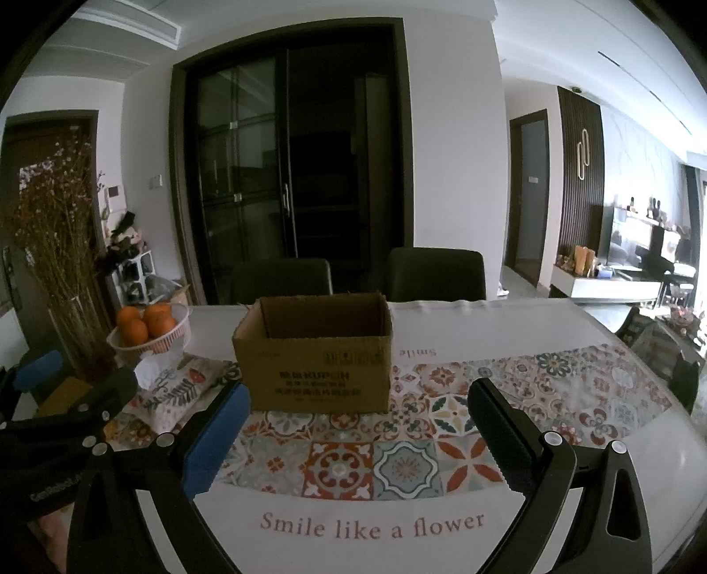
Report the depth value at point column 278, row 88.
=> Roughly 1.25 meters
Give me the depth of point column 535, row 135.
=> Roughly 2.26 meters
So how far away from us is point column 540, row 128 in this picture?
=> Roughly 2.12 meters
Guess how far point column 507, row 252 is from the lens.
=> Roughly 3.32 meters
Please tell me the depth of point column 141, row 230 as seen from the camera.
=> Roughly 1.53 meters
